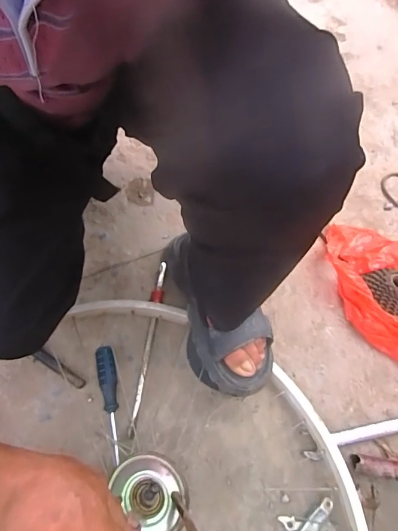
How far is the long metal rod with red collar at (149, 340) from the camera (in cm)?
61.5
